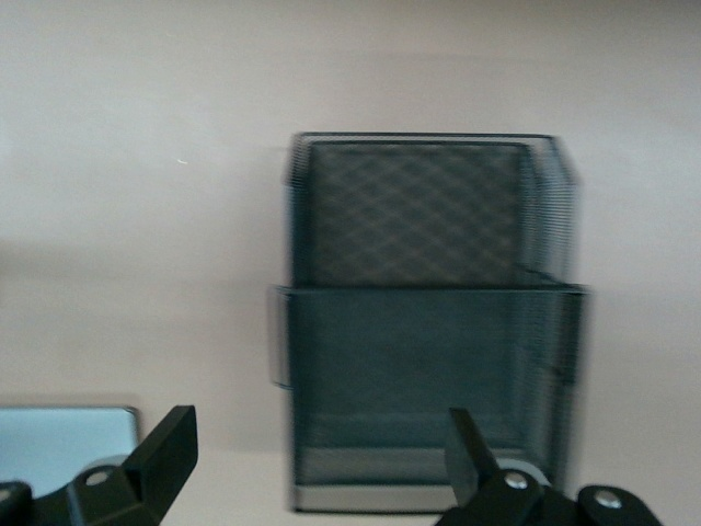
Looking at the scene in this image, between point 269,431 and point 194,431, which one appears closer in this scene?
point 194,431

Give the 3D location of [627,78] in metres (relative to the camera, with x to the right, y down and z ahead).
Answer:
(0.297, -0.202, 0.455)

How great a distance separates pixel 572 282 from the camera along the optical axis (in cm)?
48.8

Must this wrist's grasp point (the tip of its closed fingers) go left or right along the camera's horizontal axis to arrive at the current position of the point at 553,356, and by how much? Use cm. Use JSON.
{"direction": "right", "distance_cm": 19.4}

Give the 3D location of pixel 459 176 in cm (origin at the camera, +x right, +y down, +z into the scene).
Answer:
(11.8, -9.7, 47.1)

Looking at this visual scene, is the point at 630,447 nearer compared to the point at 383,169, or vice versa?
the point at 383,169

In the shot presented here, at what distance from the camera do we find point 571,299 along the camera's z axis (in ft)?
1.163

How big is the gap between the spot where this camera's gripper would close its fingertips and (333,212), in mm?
335

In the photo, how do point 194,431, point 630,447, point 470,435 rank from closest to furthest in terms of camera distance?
point 470,435 → point 194,431 → point 630,447

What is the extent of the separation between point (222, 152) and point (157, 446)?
0.402m

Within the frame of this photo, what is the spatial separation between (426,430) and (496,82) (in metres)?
0.401

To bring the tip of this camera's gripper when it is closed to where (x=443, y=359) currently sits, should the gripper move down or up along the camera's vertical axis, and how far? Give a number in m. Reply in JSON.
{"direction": "down", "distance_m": 0.052}

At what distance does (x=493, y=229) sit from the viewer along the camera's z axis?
1.574ft

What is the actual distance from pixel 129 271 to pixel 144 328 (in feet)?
0.229

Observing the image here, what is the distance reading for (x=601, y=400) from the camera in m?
0.510

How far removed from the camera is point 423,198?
475 millimetres

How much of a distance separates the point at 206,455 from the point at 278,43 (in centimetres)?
49.2

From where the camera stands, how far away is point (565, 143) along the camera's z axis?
18.34 inches

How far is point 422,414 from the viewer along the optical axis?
0.508 metres

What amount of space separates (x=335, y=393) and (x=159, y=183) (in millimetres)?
317

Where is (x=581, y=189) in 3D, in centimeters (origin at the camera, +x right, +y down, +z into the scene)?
(25.6, -8.5, 47.3)

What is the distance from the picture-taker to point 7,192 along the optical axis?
479 millimetres

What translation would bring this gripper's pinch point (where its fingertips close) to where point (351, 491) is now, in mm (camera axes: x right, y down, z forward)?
(9, 145, 217)

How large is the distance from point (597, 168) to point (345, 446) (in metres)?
0.417

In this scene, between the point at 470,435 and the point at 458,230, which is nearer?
the point at 470,435

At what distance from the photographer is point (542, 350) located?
1.356ft

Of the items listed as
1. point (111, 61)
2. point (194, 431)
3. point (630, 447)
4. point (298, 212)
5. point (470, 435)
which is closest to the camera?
point (470, 435)
